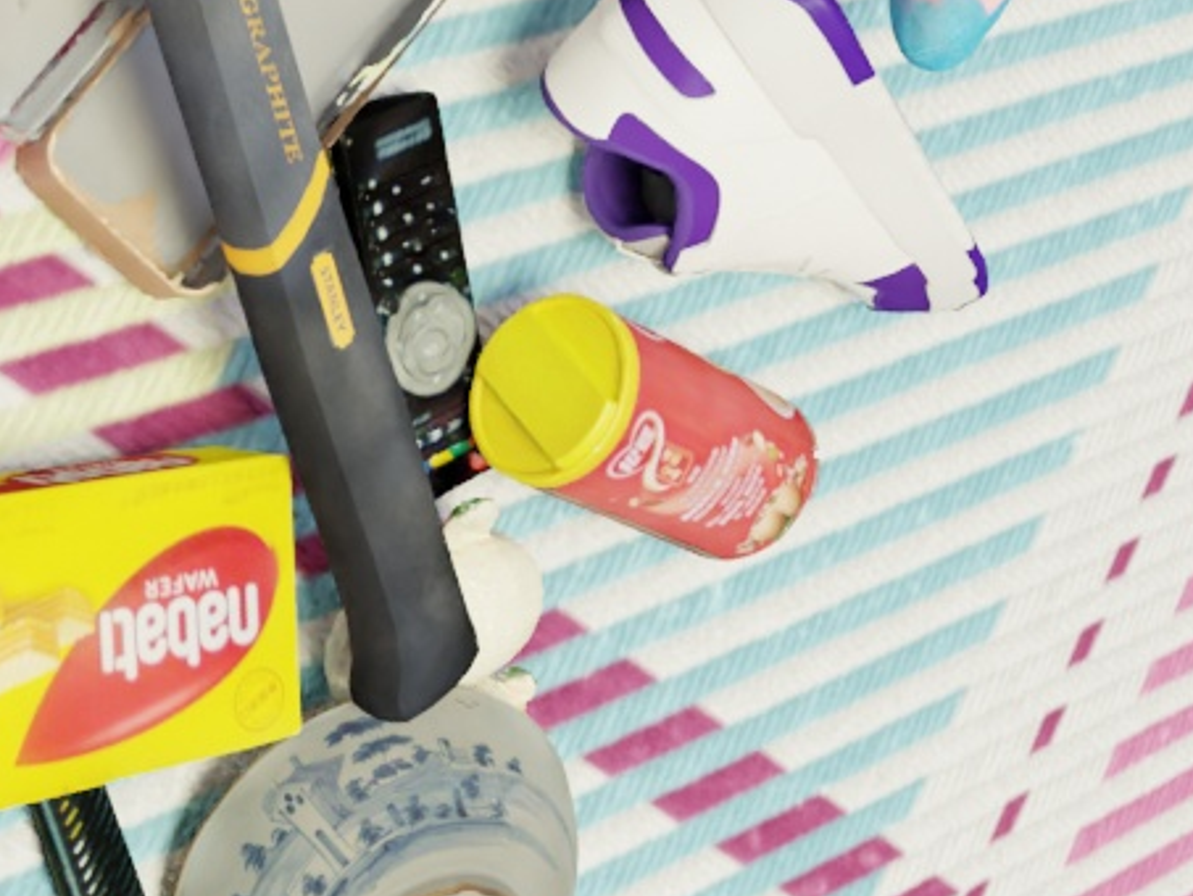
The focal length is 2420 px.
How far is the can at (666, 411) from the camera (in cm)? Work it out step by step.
Endpoints: (479, 353), (800, 512)
Real size ≈ 12.6 cm
Size in the image = √((800 - 479)² + (512 - 353)²) = 358 px
Distance = focal length · real size / size in the image = 2420 · 12.6 / 358 = 85.2 cm
